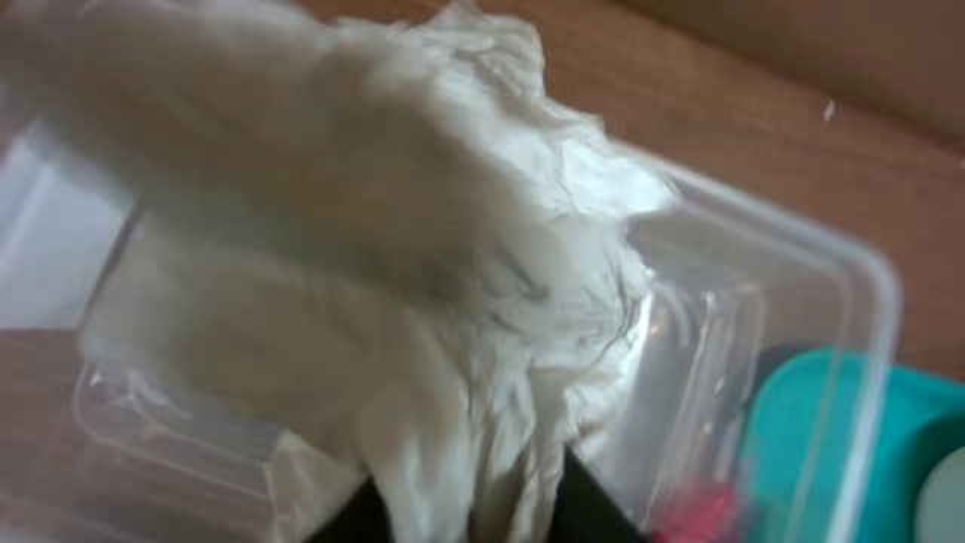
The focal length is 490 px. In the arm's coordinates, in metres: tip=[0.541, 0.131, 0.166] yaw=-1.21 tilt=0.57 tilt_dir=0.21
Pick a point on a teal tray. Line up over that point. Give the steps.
Teal tray: at (923, 417)
Spot straight below the gripper: (480, 445)
Gap right in the image ≈ 0.270 m
Gap up in the image ≈ -0.027 m (measured parallel to the ground, though from here the point appears above the landing spot)
Image right, in the arm's axes = (cos(yaw), sin(yaw)) = (cos(-1.21), sin(-1.21)) = (0.353, -0.936)
Image up, in the arm's axes = (-sin(yaw), cos(yaw)) = (0.936, 0.353)
Move = gap right × image right + gap up × image up = 0.270 × (0.353, -0.936) + (-0.027) × (0.936, 0.353) = (0.070, -0.262) m
New position = tip + move = (0.541, 0.131) + (0.070, -0.262) = (0.611, -0.131) m
Distance to move = √(0.070² + (-0.262)²) = 0.271 m
Lined up before moving (within 0.02 m)? 0.271 ≥ 0.02, so no
